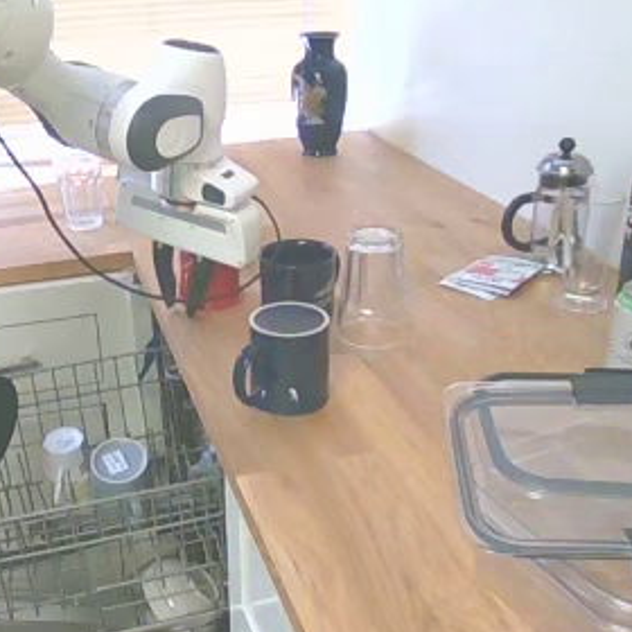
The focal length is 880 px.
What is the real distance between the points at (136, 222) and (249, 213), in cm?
16.3
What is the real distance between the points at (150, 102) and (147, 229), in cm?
23.1
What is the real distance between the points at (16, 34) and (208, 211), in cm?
36.5
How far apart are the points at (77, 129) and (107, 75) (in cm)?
6.9
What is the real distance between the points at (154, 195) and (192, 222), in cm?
6.2
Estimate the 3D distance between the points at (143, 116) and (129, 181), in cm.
19.6
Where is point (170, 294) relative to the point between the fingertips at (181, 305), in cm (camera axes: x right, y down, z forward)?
-1.5, -1.5, -0.8
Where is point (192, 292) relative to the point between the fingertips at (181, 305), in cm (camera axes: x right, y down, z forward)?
1.5, -1.8, -3.5
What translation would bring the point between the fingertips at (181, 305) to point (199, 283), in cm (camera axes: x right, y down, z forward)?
2.3, -3.0, -3.9
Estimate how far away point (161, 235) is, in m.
1.116
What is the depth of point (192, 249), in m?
1.095
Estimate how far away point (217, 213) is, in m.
1.038
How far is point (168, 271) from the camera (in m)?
1.143
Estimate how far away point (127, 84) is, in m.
0.952
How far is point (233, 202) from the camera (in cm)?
101.9
